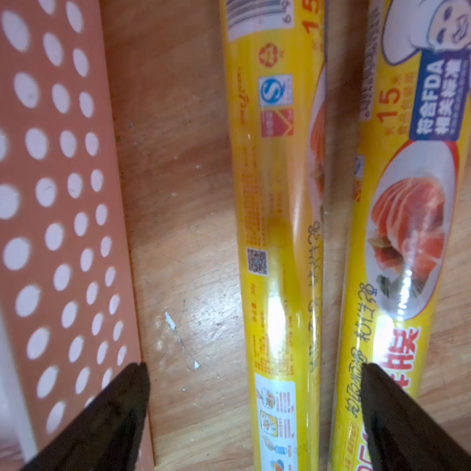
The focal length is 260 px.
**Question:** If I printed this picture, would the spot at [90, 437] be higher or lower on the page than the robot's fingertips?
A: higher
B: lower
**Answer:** B

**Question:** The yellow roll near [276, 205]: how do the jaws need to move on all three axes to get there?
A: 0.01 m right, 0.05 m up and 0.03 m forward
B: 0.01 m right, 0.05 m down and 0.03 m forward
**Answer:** A

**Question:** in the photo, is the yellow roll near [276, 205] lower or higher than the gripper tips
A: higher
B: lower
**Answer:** A

